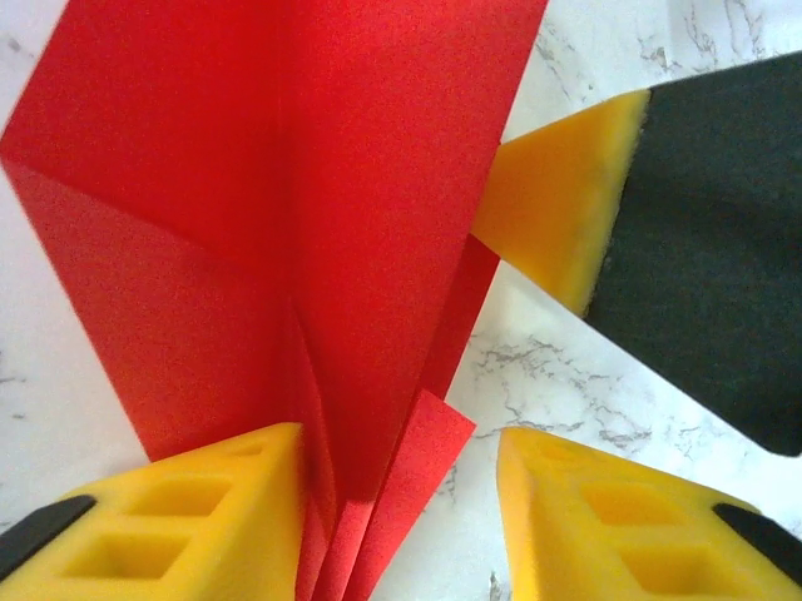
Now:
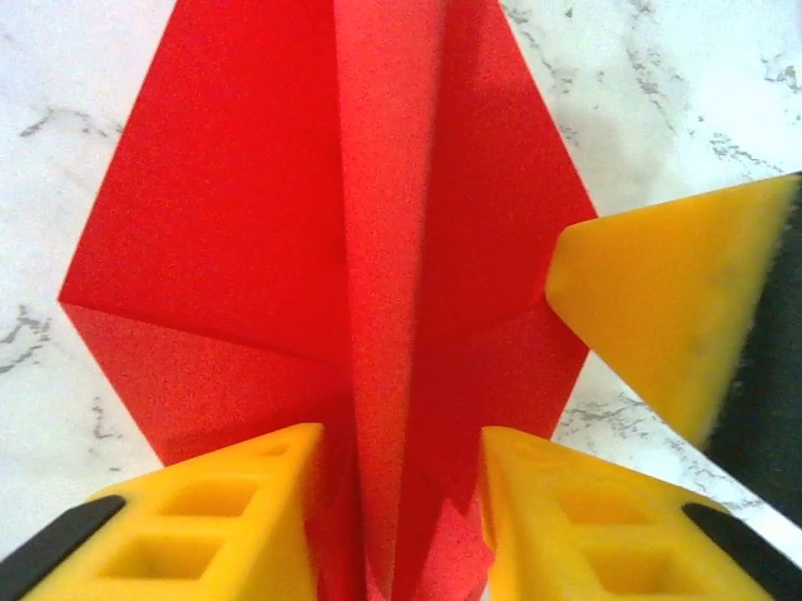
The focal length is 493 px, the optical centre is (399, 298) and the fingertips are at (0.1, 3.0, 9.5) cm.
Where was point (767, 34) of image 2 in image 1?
[642, 15]
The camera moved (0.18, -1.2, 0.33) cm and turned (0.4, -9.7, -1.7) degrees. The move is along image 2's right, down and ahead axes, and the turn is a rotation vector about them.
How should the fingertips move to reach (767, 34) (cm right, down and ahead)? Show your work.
Same point in image 1: (642, 15)
Lens distortion: small
Corrected for the turn = (642, 15) rotated by (-0.4, 9.7, 1.7) degrees = (765, -2)
Disparity in y = -2 - 34 = -36 px
Pixels from centre = -2 - 298 = -300 px
Depth = (focal length * move down - pixels from centre * move ahead) / disparity = (493 * (-1.2) - (-300) * 0.33) / (-36) = (-591.6 - (-99)) / (-36) = -492.6 / (-36) = 13.7 cm
Right of the camera ~ 10.4 cm
Down from the camera ~ -7.4 cm
From the fingertips = (right, down, depth) - fingertips = (10.4, -7.4, 13.7) - (0.1, 3.0, 9.5) = (10.3, -10.4, 4.2) cm
Between the fingers? no
